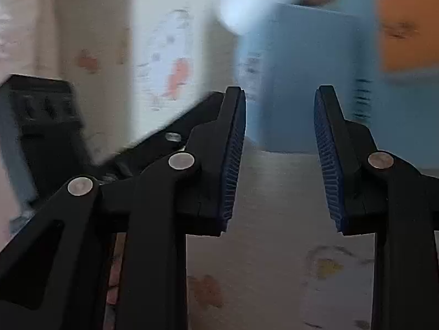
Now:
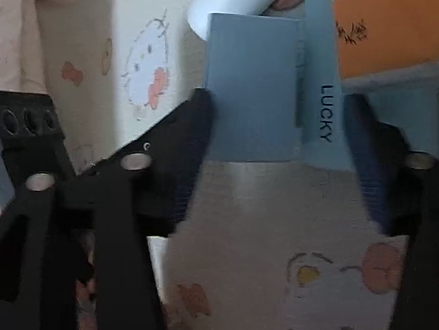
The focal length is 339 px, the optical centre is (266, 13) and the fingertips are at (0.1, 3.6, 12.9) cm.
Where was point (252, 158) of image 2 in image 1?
[291, 149]
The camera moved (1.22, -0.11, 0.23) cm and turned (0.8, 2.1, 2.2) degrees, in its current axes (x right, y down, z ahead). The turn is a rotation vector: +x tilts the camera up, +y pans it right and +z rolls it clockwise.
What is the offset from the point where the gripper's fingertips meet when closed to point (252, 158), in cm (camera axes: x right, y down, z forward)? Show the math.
In image 1: (291, 149)
Lens distortion: large, but it mostly cancels out here
Without the rotation = (291, 149) rotated by (-0.8, -2.1, -2.2) degrees = (284, 153)
Shift in x = 284 - 252 = 32 px
Pixels from centre = 284 - 266 = 18 px
Depth = (focal length * move right - pixels from centre * move ahead) / shift = (339 * 1.22 - 18 * 0.23) / 32 = (413.58 - 4.14) / 32 = 409.44 / 32 = 12.8 cm
Right of the camera ~ -0.5 cm
Down from the camera ~ 5.9 cm
Offset = (right, down, depth) - fingertips = (-0.5, 5.9, 12.8) - (0.1, 3.6, 12.9) = (-0.6, 2.3, -0.1) cm
Is that point where the fingertips would close? no
